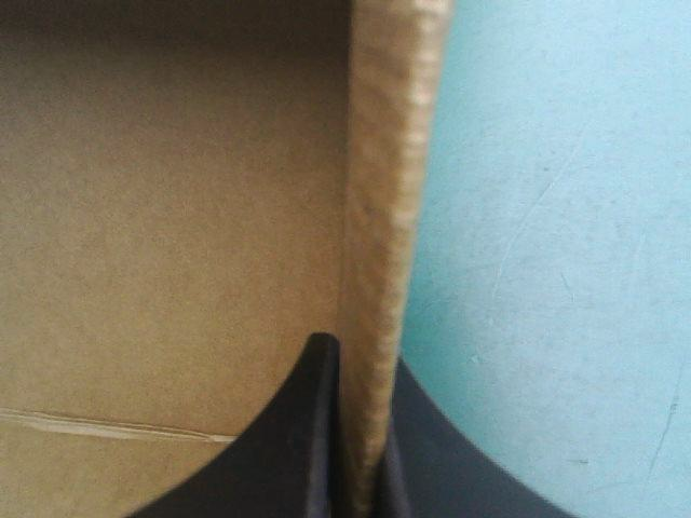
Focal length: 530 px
**How far back from the lens is point (374, 451)?**
81 mm

**How far back from the lens is point (473, 254)?**
210 mm

**How far back from the lens is point (482, 164)?**
226 mm

**How far back from the lens is point (625, 316)?**
190 mm

**How far back from the lens is point (648, 370)?**
181 mm

**How far back from the lens is point (653, 41)?**
234 mm

**Could you estimate how far point (661, 490) is from the camera?**
166 mm

